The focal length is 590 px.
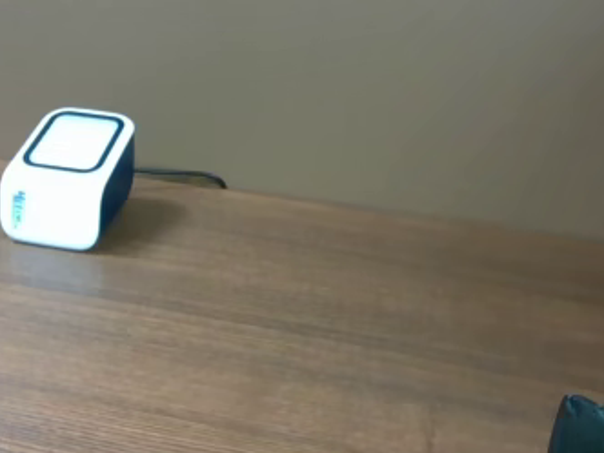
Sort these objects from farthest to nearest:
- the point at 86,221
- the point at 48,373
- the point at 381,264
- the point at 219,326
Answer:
1. the point at 381,264
2. the point at 86,221
3. the point at 219,326
4. the point at 48,373

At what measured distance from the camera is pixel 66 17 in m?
0.569

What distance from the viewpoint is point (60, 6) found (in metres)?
0.564

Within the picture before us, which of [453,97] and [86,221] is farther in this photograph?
[453,97]

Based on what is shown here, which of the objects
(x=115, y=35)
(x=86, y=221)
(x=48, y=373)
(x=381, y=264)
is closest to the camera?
(x=48, y=373)

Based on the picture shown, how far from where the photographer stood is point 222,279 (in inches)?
18.99

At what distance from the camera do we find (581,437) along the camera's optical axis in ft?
0.295

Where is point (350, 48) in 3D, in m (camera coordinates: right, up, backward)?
(0.045, 0.169, -0.557)

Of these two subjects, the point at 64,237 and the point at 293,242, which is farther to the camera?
the point at 293,242

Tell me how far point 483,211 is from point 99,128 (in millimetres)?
391

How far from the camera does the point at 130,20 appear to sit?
0.565m

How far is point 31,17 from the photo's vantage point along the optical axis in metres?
0.572

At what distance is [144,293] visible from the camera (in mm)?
451

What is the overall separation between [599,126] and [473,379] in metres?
0.302

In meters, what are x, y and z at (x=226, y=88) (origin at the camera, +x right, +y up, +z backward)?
(-0.077, 0.139, -0.587)

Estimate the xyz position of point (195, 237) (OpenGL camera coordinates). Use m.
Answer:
(-0.098, -0.010, -0.536)

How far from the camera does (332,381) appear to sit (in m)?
0.389

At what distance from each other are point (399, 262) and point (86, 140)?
0.301 m

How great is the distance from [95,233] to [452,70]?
14.00 inches

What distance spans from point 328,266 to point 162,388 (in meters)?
0.201

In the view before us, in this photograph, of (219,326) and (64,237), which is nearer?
(219,326)

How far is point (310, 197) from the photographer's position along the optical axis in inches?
24.96

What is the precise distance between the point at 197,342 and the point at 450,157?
1.073 ft
